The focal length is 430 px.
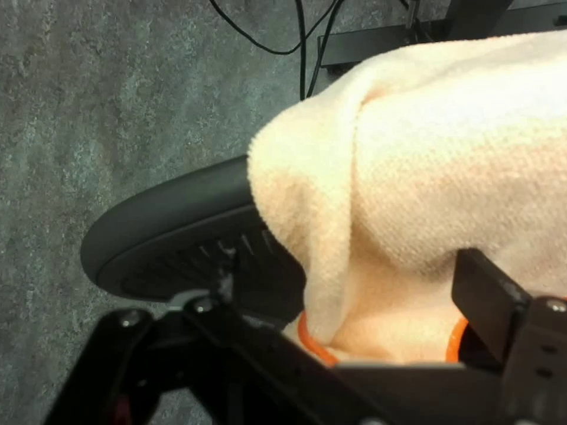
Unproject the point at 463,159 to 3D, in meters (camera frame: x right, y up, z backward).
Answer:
(0.050, 0.015, -0.124)

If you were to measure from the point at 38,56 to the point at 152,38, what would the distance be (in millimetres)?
402

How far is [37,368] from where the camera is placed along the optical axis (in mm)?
1413

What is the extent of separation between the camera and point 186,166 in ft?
3.987

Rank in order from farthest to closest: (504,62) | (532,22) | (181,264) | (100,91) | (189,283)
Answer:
(100,91) > (532,22) > (189,283) > (181,264) > (504,62)

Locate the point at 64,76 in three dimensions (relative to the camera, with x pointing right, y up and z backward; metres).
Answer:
(-0.672, 0.417, -1.293)

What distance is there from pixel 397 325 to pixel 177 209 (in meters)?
0.115

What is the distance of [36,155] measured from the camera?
134.4 cm

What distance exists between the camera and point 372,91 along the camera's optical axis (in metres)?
0.141

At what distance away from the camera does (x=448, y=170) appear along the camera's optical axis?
0.127 metres

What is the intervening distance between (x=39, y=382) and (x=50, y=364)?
0.263ft

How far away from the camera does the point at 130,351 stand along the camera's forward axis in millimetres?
96

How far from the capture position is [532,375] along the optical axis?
8.6 centimetres

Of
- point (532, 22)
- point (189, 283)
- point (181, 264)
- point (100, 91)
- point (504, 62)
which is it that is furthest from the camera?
point (100, 91)

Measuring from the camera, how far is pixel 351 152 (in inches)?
5.17

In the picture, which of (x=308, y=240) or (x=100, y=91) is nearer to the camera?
(x=308, y=240)

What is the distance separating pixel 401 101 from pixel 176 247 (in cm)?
10.3

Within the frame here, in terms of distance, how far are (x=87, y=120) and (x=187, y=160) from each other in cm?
35.6

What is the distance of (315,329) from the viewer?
0.157 metres

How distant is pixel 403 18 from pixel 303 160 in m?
1.052

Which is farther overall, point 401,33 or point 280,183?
point 401,33

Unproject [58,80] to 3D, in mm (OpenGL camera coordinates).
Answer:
(-692, 406, -1299)
